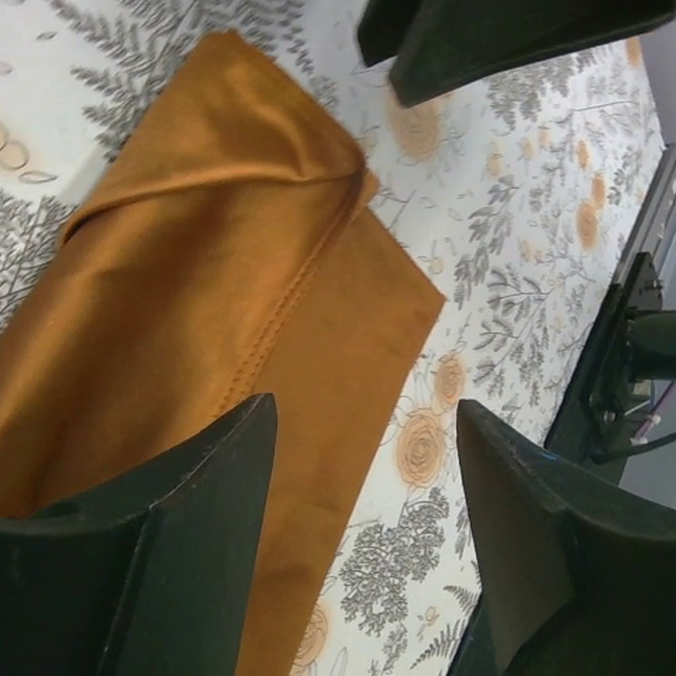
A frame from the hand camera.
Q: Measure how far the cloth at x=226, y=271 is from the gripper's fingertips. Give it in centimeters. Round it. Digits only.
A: 7
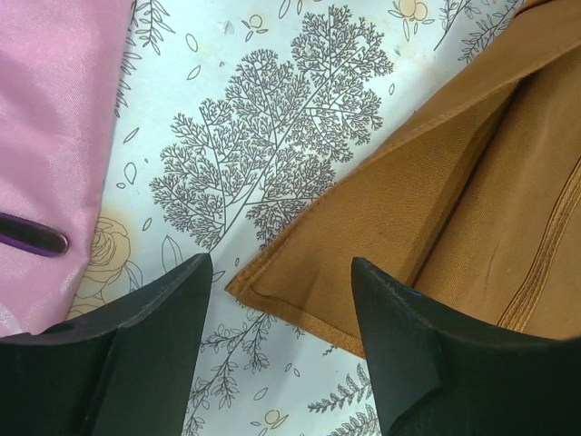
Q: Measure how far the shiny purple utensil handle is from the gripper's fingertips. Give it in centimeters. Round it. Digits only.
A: 10
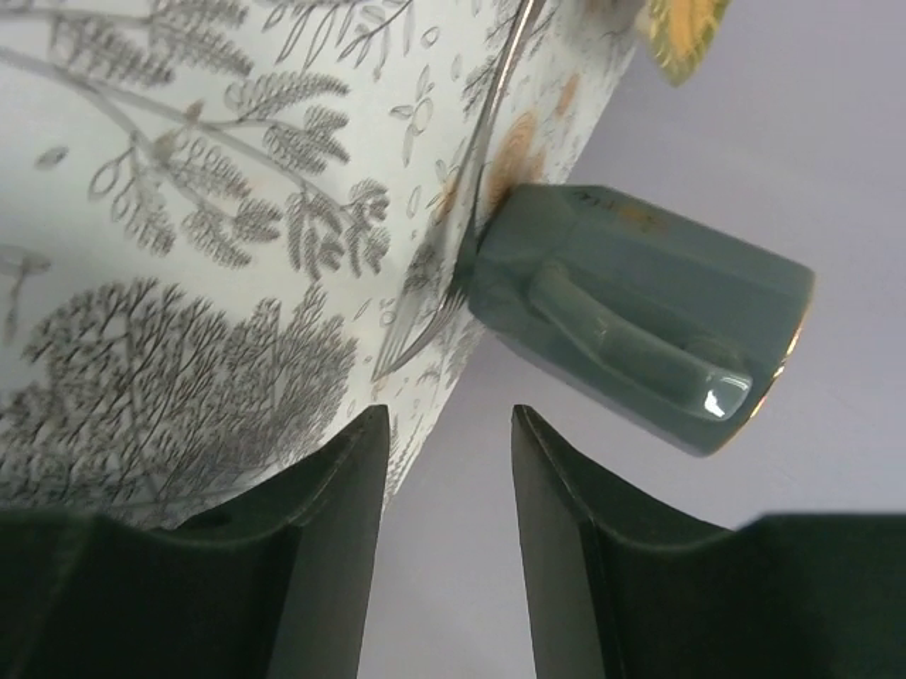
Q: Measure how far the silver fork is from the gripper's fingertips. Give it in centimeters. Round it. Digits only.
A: 5
